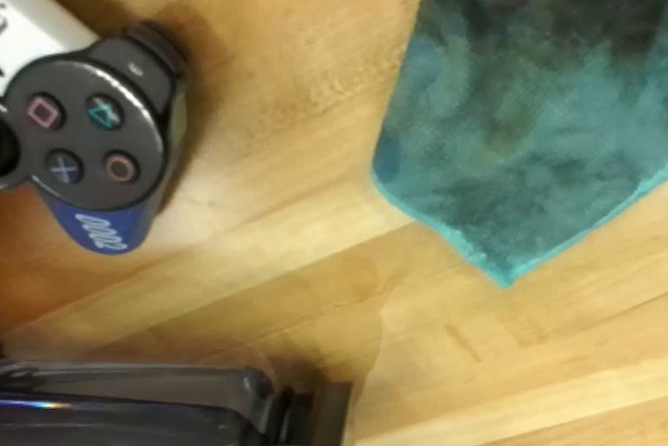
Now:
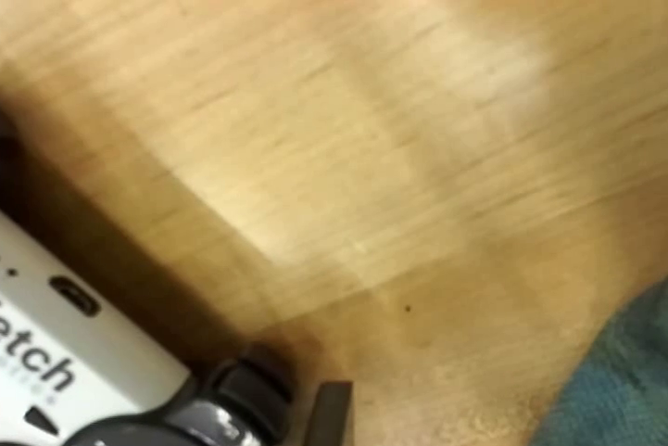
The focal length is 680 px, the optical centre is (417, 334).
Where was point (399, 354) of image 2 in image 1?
[269, 25]
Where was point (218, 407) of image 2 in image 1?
[128, 46]
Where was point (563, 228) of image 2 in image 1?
out of view
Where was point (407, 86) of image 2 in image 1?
out of view
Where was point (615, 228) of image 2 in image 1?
out of view
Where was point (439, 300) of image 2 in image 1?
out of view
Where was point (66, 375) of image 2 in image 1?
[2, 19]
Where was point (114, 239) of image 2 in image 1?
out of view
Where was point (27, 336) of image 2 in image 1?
out of view
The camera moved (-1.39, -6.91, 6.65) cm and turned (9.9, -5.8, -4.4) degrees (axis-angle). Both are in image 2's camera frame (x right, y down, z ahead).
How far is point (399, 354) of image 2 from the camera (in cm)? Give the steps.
In image 1: (269, 25)
Lens distortion: small
Corrected for the turn = (269, 25) rotated by (-9.9, 5.8, 4.4) degrees = (364, 154)
Shift in y = 154 - 354 = -200 px
Pixels from centre = 154 - 334 = -180 px
Depth = (focal length * move down - pixels from centre * move ahead) / shift = (680 * (-6.91) - (-180) * 6.65) / (-200) = (-4698.8 - (-1197)) / (-200) = -3501.8 / (-200) = 17.5 cm
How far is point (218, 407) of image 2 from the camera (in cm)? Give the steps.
In image 1: (128, 46)
Lens distortion: small
Corrected for the turn = (128, 46) rotated by (-9.9, 5.8, 4.4) degrees = (236, 167)
Shift in y = 167 - 407 = -240 px
Pixels from centre = 167 - 334 = -167 px
Depth = (focal length * move down - pixels from centre * move ahead) / shift = (680 * (-6.91) - (-167) * 6.65) / (-240) = (-4698.8 - (-1110.55)) / (-240) = -3588.25 / (-240) = 15.0 cm
